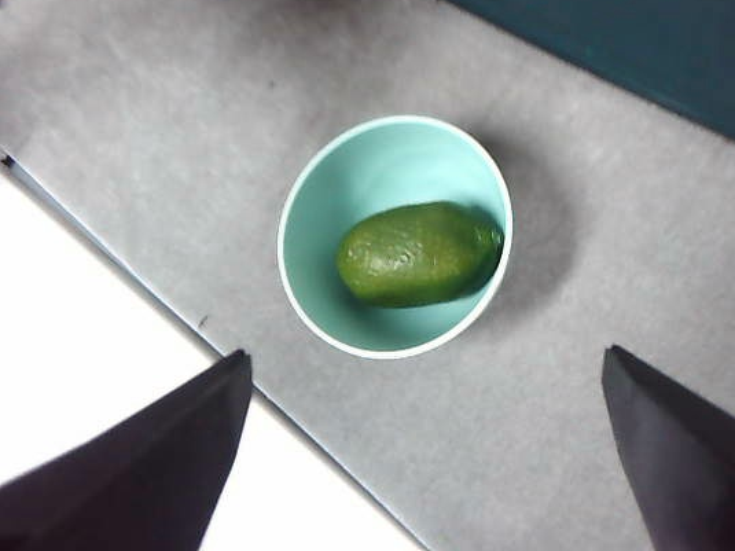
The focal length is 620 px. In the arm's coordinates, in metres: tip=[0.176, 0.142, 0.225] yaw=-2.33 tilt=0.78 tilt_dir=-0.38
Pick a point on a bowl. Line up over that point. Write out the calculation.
Bowl: pixel (366, 166)
Where the gripper would land: (567, 411)
Offset right in the picture: about -0.095 m
Offset up in the picture: about 0.126 m
Picture right, in the arm's axes = (cos(yaw), sin(yaw)) = (cos(-2.33), sin(-2.33)) = (-0.688, -0.725)
Picture up, in the arm's axes = (-sin(yaw), cos(yaw)) = (0.725, -0.688)
Move = offset right * picture right + offset up * picture up = -0.095 * (-0.688, -0.725) + 0.126 * (0.725, -0.688) = (0.157, -0.018) m
Goal = tip + move = (0.176, 0.142) + (0.157, -0.018) = (0.333, 0.124) m
Length of the move = sqrt(0.157^2 + (-0.018)^2) = 0.158 m
Lined up before the move (within 0.02 m)? 0.158 >= 0.02, so no
